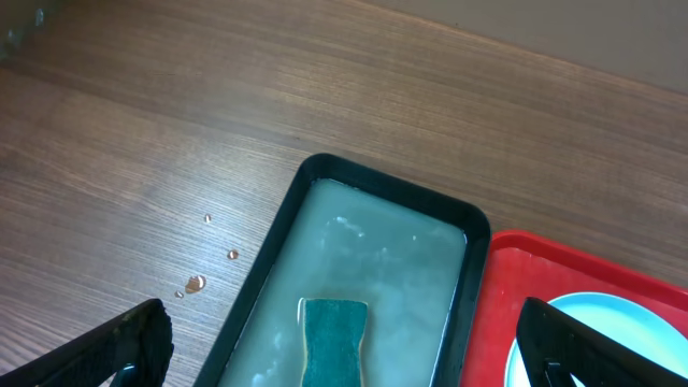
Do we move right or left to line up with the wet black tray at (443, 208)?
Answer:
right
Do we move right or left to line up with the white plate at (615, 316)?
Answer:
right
The white plate relative to the end effector axis, up/down, as seen from the wrist camera in centimetres? No need to be exact. Use signs: + is down.
Answer:
17
find the forward offset of the white plate from the fingertips along the gripper's axis
Report lengths in centimetres. No need to be exact.
Answer:
17
From the fingertips, how far forward (along the gripper axis) is the wet black tray in centimetres? No need to be exact.
Answer:
23
How far does the sponge sit from the gripper fingertips in centimetres? No need to be exact.
Answer:
21
